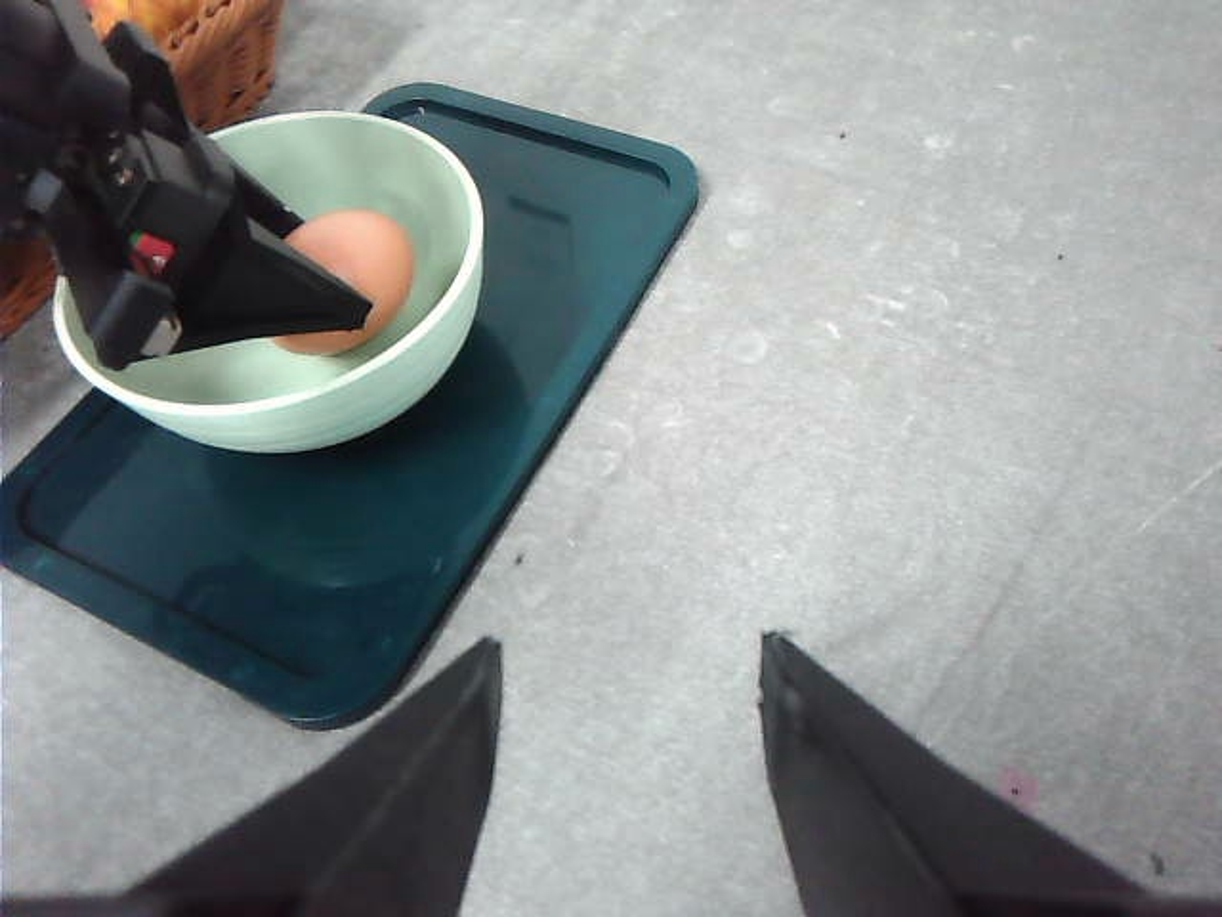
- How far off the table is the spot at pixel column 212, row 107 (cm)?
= 2.1
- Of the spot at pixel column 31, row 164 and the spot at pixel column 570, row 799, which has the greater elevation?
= spot at pixel column 31, row 164
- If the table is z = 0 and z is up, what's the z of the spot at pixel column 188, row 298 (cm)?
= 7.8
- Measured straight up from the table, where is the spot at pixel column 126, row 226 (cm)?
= 11.4
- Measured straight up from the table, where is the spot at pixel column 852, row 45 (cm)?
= 0.0
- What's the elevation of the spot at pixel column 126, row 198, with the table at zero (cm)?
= 11.9
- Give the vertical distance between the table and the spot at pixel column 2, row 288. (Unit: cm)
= 2.3
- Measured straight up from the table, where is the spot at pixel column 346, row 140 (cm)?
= 5.5
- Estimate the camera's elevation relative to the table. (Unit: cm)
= 25.4
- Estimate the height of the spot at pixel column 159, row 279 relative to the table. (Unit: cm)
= 10.2
